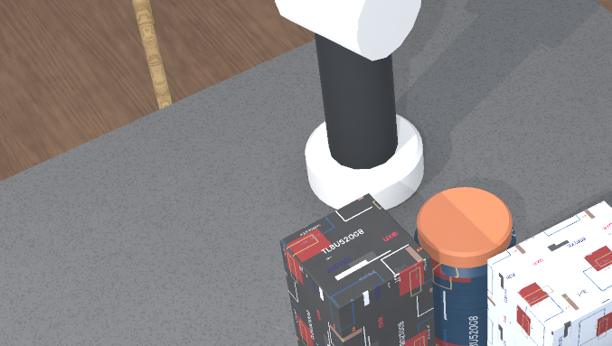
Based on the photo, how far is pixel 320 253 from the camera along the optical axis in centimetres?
74.4

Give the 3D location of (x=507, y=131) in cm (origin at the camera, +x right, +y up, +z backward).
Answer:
(17.6, 3.6, -107.7)

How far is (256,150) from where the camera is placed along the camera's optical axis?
3.588 ft

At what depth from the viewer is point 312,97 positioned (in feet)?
3.727

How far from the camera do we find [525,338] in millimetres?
760

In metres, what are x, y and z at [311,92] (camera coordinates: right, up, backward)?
(0.005, 0.075, -1.141)

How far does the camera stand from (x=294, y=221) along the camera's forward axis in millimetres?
1028

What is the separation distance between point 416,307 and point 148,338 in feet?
0.917

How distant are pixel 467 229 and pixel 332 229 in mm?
101

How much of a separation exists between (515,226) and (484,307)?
0.188 meters

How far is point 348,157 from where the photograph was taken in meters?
1.008

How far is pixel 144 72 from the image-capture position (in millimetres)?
2654

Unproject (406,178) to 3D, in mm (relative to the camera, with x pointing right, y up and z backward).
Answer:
(82, -4, -1011)

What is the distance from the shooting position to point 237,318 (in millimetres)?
961

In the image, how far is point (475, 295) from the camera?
0.814m
